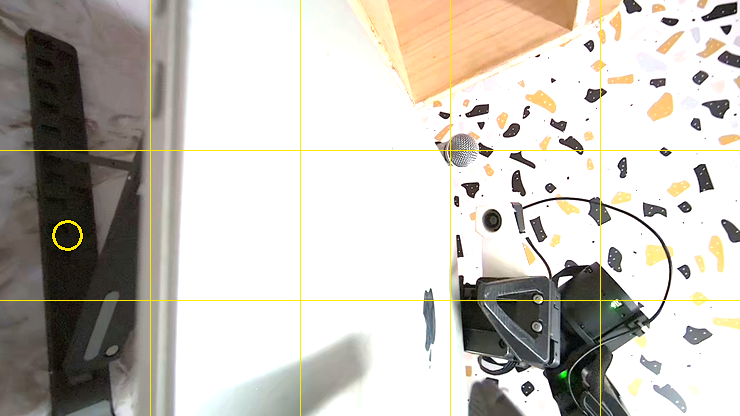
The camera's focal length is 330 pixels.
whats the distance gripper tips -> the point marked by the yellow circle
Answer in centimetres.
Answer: 24.7cm
